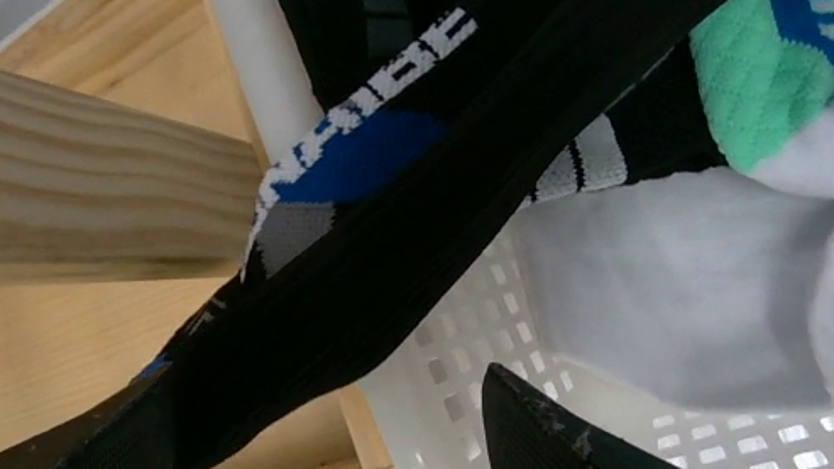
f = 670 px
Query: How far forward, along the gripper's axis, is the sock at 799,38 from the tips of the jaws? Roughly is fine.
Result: 7cm
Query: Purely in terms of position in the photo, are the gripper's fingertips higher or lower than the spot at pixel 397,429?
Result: higher
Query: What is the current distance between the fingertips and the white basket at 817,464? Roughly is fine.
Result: 12cm
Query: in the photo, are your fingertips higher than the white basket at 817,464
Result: yes
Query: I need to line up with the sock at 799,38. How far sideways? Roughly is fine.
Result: right 11cm
